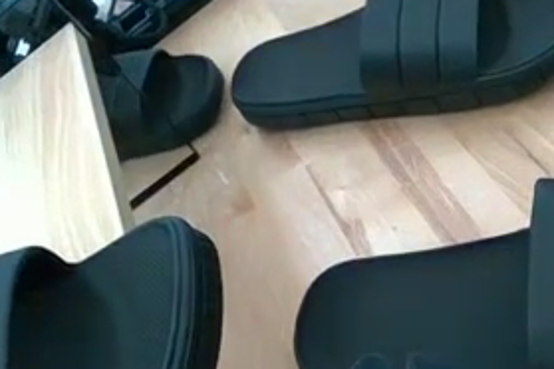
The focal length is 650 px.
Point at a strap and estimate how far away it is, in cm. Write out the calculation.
Location: (417, 26)
Endpoints: (362, 20), (477, 20)
Span in the image = 477 − 362 = 115 px
Physical span ≈ 7.2 cm
Distance = focal length × physical span / span in the image = 650 × 7.2 / 115 = 40.7 cm
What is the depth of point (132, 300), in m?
0.215
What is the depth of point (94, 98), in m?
0.379
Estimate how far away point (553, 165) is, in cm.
36.7
